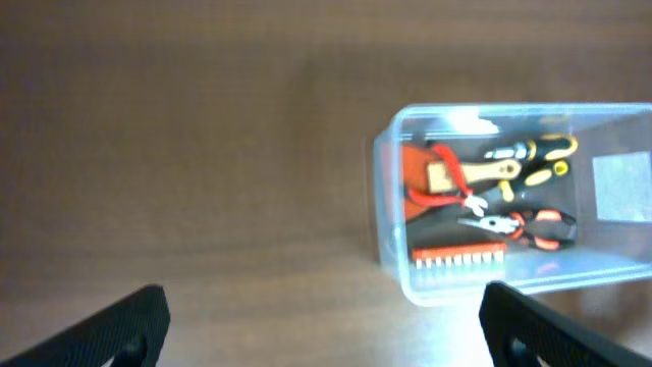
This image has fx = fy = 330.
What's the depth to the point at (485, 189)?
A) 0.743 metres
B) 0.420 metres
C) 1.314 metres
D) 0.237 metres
B
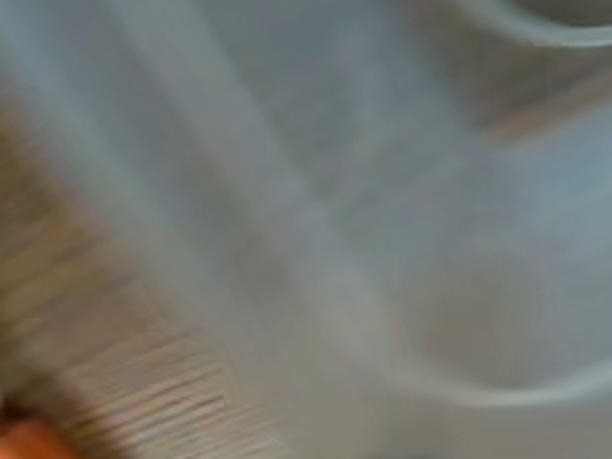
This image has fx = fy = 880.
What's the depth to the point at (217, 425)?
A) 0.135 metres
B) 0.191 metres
B
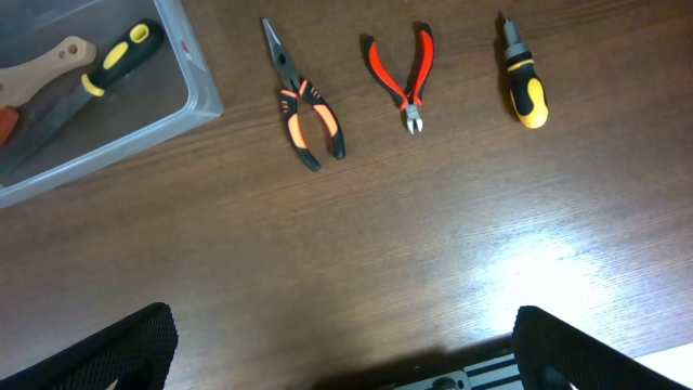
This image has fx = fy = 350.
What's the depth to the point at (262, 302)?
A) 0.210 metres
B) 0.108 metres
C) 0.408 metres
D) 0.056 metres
C
